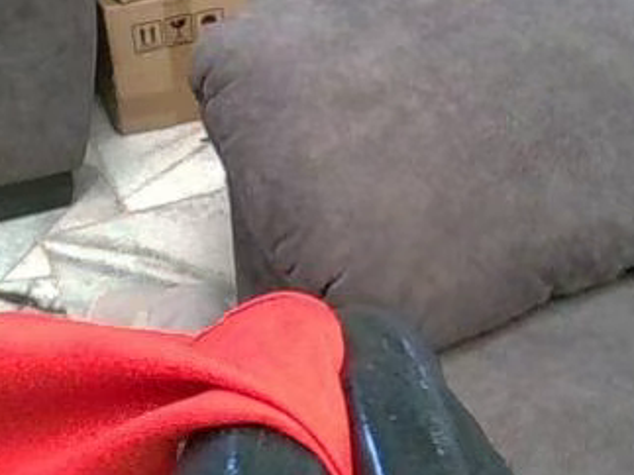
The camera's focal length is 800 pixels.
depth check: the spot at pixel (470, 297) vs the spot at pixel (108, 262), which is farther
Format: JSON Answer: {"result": "spot at pixel (108, 262)"}
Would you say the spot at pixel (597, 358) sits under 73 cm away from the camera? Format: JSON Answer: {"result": true}
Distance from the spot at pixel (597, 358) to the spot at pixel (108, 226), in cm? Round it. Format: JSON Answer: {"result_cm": 86}
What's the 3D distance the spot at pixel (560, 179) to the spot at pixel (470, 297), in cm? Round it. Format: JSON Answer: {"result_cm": 9}
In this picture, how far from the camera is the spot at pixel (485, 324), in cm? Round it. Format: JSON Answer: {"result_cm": 50}
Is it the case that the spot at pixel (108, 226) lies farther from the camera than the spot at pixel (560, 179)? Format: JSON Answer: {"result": true}
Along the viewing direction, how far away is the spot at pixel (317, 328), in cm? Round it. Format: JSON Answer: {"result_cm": 8}
